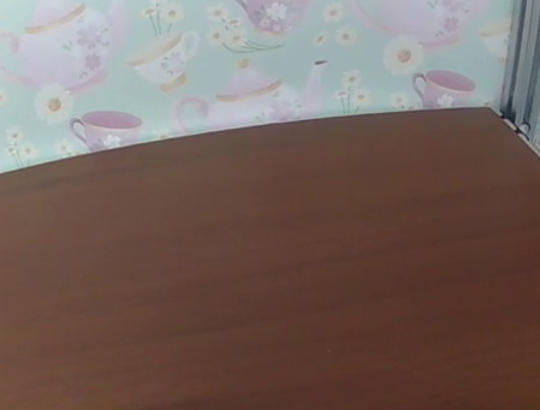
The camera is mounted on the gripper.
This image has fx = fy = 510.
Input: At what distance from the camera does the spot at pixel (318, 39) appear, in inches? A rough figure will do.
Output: I'd say 16 inches.
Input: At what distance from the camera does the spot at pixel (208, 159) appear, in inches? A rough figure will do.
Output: I'd say 15 inches.
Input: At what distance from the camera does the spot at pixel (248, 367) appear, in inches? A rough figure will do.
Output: I'd say 9 inches.
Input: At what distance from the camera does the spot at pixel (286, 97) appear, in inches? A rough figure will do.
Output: I'd say 17 inches.
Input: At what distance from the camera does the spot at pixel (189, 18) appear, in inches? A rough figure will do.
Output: I'd say 15 inches.
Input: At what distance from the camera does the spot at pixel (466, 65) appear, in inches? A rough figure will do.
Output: I'd say 17 inches.
